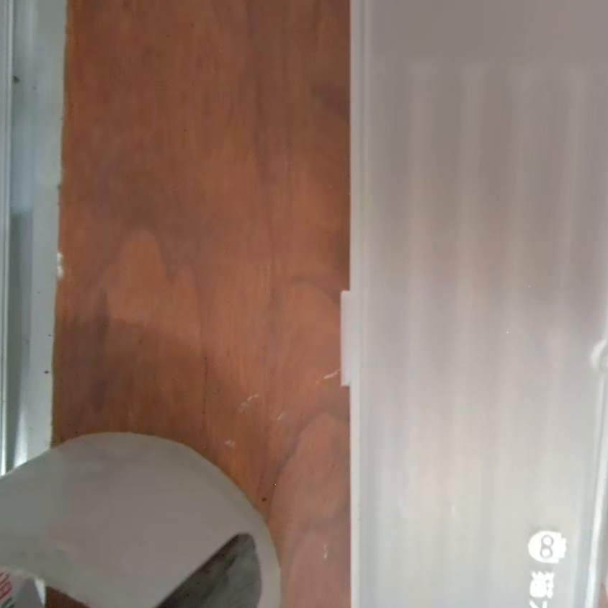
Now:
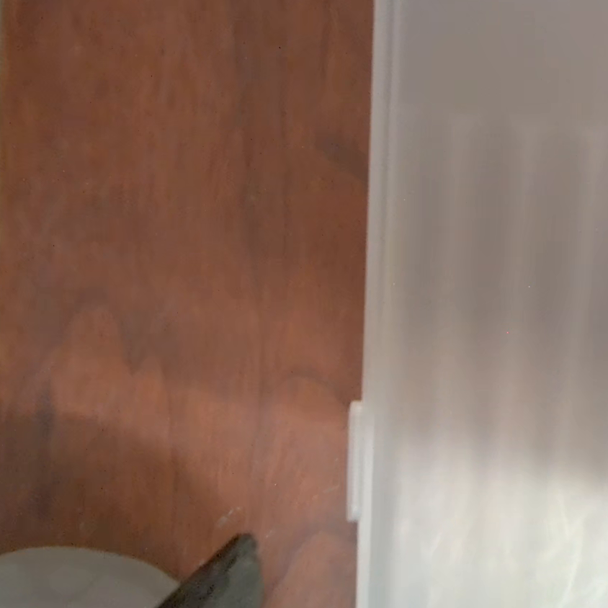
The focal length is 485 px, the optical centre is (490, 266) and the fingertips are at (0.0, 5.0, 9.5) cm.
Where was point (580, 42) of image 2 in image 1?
[508, 2]
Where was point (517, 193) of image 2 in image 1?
[466, 120]
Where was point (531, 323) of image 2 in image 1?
[481, 220]
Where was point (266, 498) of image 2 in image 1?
[278, 386]
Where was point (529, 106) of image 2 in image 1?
[474, 52]
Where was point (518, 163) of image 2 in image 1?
[465, 97]
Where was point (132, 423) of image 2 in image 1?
[171, 325]
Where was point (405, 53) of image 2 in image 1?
[376, 17]
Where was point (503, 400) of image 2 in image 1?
[461, 283]
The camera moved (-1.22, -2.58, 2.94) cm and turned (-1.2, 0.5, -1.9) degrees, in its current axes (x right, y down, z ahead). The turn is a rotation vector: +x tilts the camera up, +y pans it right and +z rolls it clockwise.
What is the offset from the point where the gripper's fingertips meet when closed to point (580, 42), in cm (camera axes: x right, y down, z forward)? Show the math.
Match in image 1: (508, 2)
Lens distortion: small
With the camera's turn undone = (508, 2) rotated by (1.2, -0.5, 1.9) degrees = (513, -11)
Parallax in x = 513 - 580 = -67 px
Pixels from centre = 513 - 490 = 23 px
Depth = (focal length · move right - pixels from centre · move ahead) / parallax = (485 · (-1.22) - 23 · 2.94) / (-67) = (-591.7 - 67.62) / (-67) = -659.32 / (-67) = 9.8 cm
Right of the camera ≈ 1.8 cm
Down from the camera ≈ -4.3 cm
From the fingertips = (right, down, depth) - fingertips = (1.8, -4.3, 9.8) - (0.0, 5.0, 9.5) = (1.8, -9.3, 0.3) cm
Would the fingertips close on that exact spot? no
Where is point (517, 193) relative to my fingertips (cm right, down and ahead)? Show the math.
Match in image 1: (466, 120)
Lens distortion: small, but non-square pixels can throw off triangulation
Depth ≈ 10.5 cm
Right of the camera = (x - centre x) · depth / focal length = (517 - 490) · 10.5 / 485 = 0.6 cm
Down from the camera = (y - centre y) · depth / focal length = (193 - 266) · 10.5 / 485 = -1.6 cm
From the fingertips = (right, down, depth) - fingertips = (0.6, -1.6, 10.5) - (0.0, 5.0, 9.5) = (0.6, -6.6, 1.0) cm
Would the fingertips close on that exact spot? no
